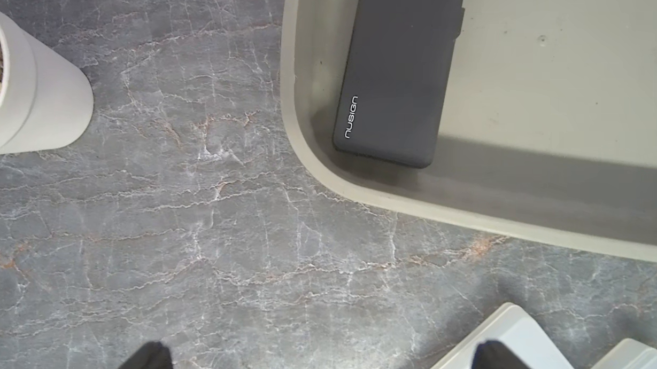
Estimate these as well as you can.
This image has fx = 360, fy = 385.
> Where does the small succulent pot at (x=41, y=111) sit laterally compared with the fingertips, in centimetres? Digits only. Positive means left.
+17.4
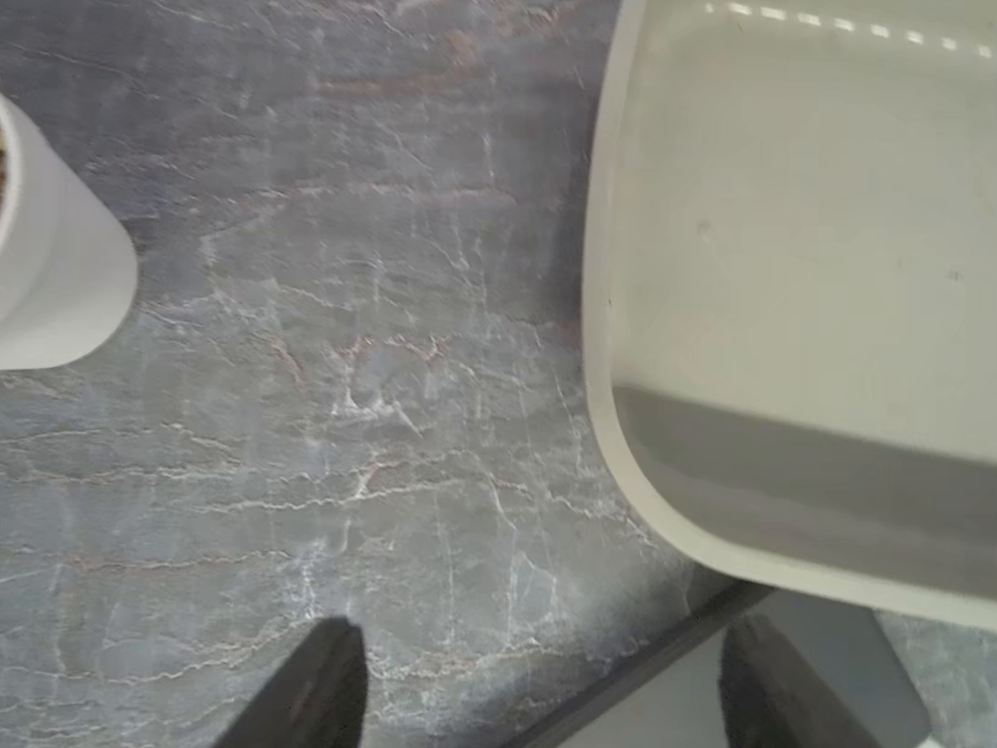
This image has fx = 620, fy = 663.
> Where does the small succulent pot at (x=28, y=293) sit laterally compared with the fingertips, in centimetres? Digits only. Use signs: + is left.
+15.3
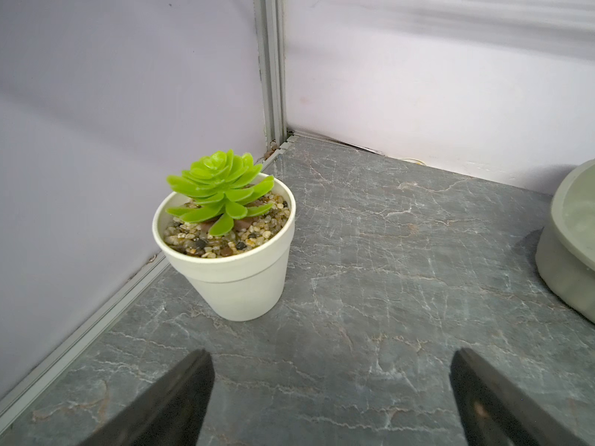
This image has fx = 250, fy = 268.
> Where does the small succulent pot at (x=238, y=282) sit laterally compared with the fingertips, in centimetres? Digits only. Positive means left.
+5.7
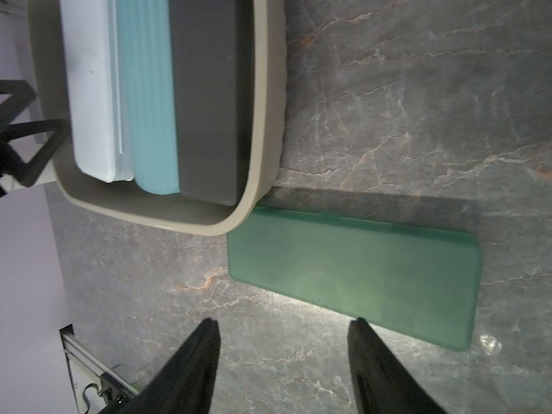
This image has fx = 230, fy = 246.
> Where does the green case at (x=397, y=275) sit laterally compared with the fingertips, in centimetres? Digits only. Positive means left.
-7.7
